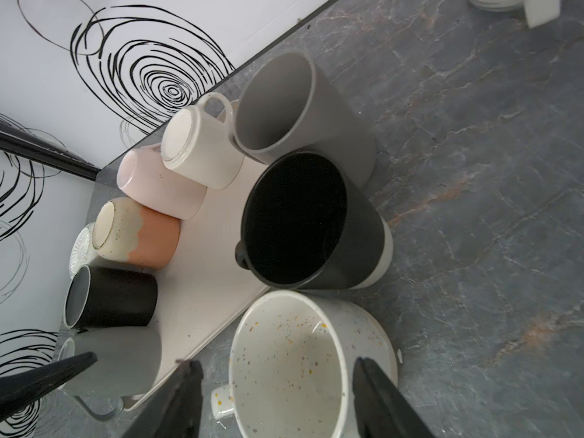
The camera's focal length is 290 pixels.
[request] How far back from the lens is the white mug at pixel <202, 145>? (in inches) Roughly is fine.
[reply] Approx. 14 inches
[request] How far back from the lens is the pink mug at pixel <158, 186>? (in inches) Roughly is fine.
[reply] Approx. 16 inches
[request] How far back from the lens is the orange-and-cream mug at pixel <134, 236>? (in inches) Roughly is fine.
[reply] Approx. 16 inches
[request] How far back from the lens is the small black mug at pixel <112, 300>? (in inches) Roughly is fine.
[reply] Approx. 16 inches
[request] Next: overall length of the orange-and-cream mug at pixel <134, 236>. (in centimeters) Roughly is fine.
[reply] Approx. 12 centimeters
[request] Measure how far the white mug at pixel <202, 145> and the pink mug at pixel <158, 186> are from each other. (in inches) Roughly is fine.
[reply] Approx. 4 inches
